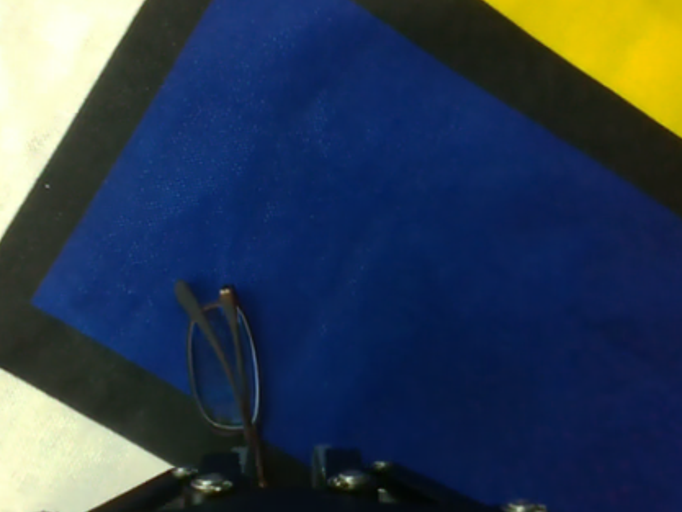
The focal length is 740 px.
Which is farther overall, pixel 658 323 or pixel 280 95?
pixel 658 323

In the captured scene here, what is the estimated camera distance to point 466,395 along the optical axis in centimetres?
29.0

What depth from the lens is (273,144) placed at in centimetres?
27.5

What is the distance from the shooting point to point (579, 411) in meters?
0.30

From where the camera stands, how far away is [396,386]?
0.29m

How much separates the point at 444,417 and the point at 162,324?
0.11 meters

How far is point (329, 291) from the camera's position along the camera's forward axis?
11.06 inches

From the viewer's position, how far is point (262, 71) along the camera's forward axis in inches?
10.73

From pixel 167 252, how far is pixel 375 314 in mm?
82

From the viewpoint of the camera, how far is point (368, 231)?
28.1cm

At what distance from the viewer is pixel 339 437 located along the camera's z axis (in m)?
0.28

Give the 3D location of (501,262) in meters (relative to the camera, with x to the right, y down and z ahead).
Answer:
(0.061, 0.003, 0.288)

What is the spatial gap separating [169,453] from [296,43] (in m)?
0.16

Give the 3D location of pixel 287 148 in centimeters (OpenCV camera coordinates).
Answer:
(-2.0, -4.0, 27.6)

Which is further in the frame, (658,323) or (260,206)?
(658,323)

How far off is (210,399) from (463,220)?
118mm

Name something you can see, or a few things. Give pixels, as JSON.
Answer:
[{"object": "glasses", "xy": [221, 363]}]
